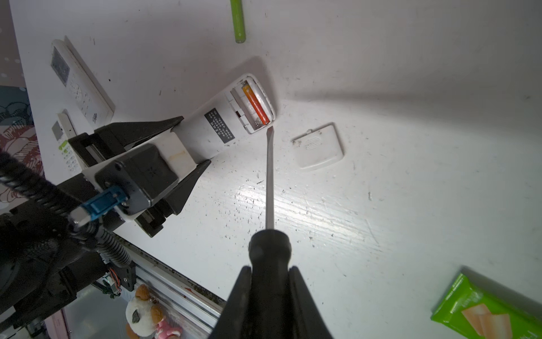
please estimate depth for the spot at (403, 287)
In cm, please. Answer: ~19.4 cm.
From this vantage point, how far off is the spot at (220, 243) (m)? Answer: ~0.286 m.
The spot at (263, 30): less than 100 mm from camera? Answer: Nope.
